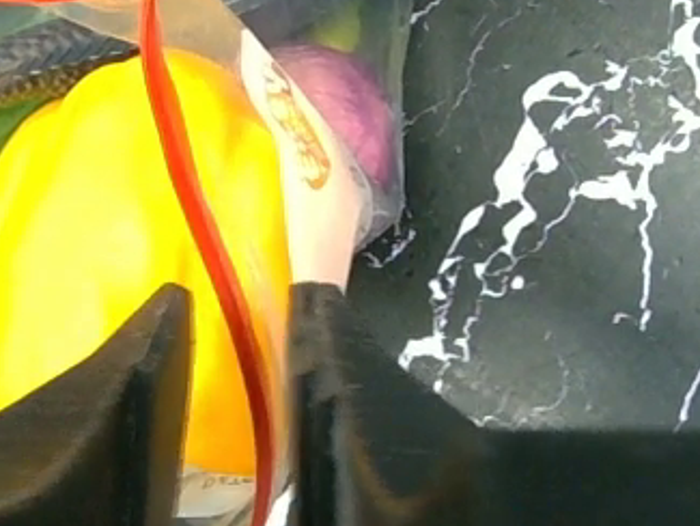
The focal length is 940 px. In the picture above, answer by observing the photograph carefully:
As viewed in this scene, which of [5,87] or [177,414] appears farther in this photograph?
[5,87]

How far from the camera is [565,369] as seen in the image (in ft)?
1.076

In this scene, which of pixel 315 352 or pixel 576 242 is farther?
pixel 576 242

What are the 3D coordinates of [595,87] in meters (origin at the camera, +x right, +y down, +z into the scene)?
(0.083, -0.060, 0.321)

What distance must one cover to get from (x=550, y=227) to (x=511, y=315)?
34 mm

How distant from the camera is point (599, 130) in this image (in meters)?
0.321

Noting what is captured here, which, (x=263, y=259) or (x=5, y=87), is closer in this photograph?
(x=263, y=259)

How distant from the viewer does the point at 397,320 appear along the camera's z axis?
34.4 cm

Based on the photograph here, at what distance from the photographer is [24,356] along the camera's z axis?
181 mm

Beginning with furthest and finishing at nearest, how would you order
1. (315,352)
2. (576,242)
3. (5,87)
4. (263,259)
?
(576,242), (5,87), (263,259), (315,352)

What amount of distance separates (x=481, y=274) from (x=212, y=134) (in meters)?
0.183

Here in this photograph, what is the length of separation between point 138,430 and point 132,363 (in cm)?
1.1

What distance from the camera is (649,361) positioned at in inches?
12.59

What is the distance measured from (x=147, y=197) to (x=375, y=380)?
9.2 centimetres

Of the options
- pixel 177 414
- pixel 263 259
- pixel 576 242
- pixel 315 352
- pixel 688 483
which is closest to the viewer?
pixel 688 483

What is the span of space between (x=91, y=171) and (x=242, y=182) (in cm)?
3.6

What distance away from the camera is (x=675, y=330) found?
0.317 metres

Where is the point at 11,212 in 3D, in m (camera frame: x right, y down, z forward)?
(-0.069, -0.010, 0.187)

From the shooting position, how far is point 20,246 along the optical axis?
183mm

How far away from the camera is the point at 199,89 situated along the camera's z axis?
169 millimetres

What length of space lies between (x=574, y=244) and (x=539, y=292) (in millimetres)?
20

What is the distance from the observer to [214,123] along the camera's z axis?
16.8 centimetres

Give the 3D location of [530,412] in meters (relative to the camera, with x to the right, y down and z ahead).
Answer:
(0.062, 0.051, 0.332)
